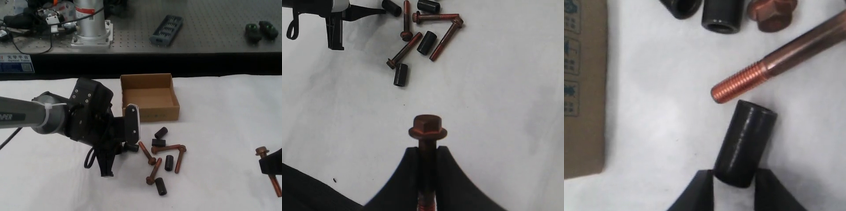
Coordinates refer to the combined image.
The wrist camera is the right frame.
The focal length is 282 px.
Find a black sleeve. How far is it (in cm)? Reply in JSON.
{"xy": [747, 143], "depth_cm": 11.9}
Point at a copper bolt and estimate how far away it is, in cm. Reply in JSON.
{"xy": [800, 48], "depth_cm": 12.0}
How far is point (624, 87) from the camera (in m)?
0.170
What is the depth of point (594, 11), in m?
0.154
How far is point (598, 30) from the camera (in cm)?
15.7
